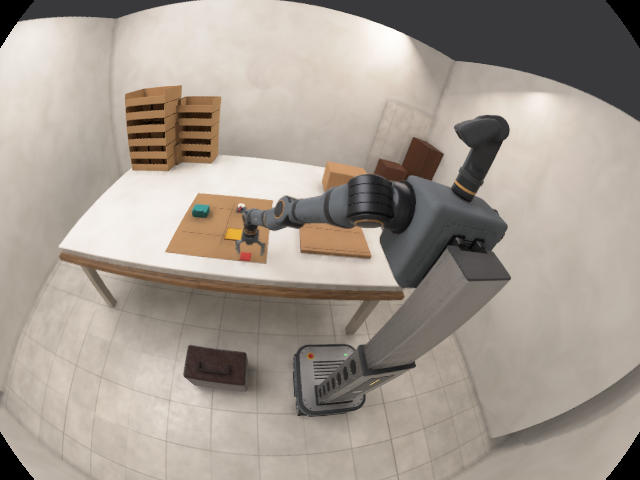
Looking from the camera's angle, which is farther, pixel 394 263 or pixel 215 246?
pixel 215 246

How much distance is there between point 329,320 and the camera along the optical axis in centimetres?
178.0

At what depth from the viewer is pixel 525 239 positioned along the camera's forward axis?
124.7 centimetres

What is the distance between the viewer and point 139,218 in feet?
3.622

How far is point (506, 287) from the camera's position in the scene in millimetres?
1384

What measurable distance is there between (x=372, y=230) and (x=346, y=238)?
283 mm

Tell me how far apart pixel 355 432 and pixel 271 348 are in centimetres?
86.3

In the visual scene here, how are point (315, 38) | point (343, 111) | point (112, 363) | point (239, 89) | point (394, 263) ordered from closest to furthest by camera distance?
1. point (394, 263)
2. point (112, 363)
3. point (315, 38)
4. point (239, 89)
5. point (343, 111)

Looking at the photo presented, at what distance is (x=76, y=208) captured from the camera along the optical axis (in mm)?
1518

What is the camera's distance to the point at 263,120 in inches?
91.50

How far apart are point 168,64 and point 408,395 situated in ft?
13.336

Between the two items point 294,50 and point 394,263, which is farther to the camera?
point 294,50

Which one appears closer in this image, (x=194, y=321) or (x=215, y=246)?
(x=215, y=246)

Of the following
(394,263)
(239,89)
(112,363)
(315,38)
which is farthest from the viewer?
(239,89)

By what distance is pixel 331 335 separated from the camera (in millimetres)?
1677

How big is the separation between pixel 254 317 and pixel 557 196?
2513 mm

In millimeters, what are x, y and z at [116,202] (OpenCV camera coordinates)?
(-1481, -273, 1146)

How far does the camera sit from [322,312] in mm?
1825

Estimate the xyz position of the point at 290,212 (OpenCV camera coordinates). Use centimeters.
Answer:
(-8.3, -7.8, 62.7)

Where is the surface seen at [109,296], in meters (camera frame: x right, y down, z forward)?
(-1.694, 0.455, 1.203)

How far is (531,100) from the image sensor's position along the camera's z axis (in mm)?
1020

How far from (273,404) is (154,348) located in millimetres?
944

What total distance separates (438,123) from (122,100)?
4148 millimetres
